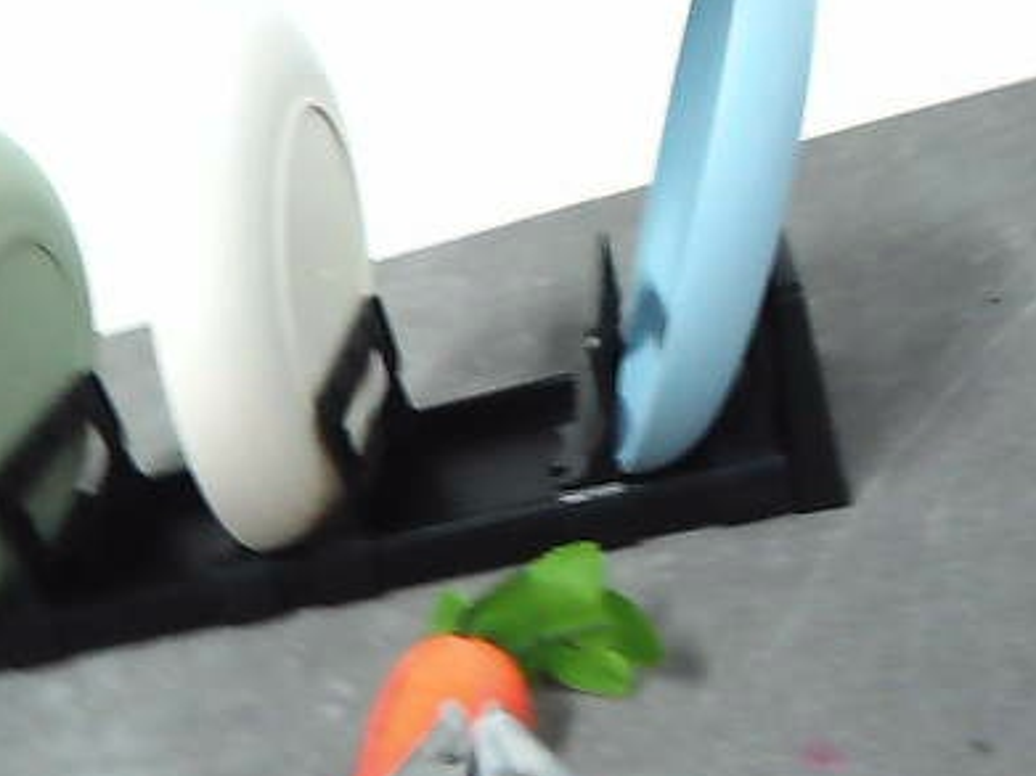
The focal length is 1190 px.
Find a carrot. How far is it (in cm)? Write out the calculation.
Location: (549, 623)
Opposite edges: (370, 715), (632, 601)
Size in pixels = sqrt((632 - 370)**2 + (715 - 601)**2) = 286 px
Physical size ~ 8.6 cm
Distance from the camera = focal length * physical size / size in pixels = 1190 * 8.6 / 286 = 35.8 cm
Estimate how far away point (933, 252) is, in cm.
52.8
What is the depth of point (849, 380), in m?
0.457
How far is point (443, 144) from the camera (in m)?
0.742
